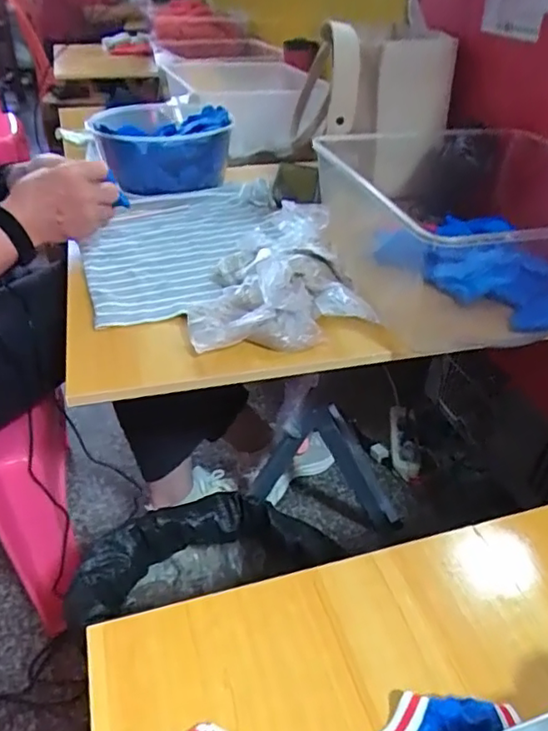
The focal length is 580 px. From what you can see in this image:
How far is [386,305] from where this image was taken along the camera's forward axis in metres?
0.709

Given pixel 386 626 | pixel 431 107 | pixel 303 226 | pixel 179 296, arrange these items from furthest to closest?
pixel 431 107
pixel 303 226
pixel 179 296
pixel 386 626

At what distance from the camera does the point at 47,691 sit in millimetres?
830

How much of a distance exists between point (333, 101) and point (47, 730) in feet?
3.595

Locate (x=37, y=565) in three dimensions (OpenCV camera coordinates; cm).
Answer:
(-34.5, 29.2, 84.5)

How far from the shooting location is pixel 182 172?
3.168ft

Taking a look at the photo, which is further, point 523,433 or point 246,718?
point 523,433

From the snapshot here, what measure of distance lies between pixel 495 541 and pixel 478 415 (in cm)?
90.2

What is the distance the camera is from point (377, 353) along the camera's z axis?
0.627 metres

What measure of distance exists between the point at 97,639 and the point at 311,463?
2.696 ft

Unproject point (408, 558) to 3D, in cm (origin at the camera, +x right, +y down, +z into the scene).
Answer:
(10.3, 14.8, 44.5)

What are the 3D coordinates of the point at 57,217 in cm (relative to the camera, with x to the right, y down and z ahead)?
(-26.2, -17.8, 70.0)

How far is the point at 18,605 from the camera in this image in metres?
0.937

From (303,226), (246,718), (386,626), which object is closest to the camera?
(246,718)

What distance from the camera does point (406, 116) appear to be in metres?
1.075

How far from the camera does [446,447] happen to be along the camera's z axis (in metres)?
1.381

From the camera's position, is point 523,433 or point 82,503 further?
point 523,433

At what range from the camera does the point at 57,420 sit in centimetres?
88.1

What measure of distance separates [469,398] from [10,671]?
103.2 cm

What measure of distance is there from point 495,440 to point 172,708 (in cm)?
113.5

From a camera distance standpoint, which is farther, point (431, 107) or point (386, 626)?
point (431, 107)

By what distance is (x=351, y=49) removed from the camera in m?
1.073

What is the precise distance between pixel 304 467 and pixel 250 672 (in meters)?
0.818
